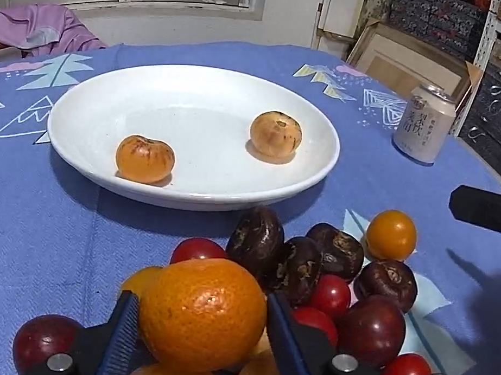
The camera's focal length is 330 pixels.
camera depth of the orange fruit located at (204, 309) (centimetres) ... 10
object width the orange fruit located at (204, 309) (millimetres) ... 44
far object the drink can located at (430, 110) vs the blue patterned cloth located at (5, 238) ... drink can
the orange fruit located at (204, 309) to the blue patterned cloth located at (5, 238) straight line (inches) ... 7
